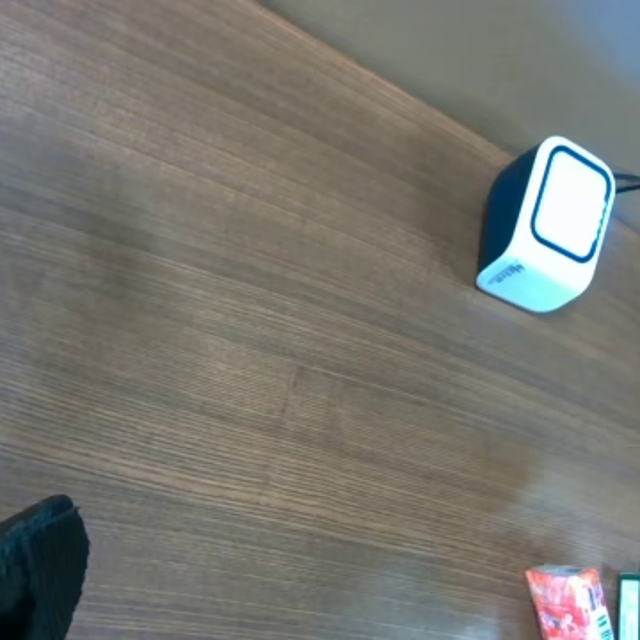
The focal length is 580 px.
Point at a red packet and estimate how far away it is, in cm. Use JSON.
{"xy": [564, 587], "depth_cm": 40.4}
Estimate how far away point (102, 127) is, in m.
0.38
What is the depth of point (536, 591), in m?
0.43
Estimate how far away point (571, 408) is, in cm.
51.3
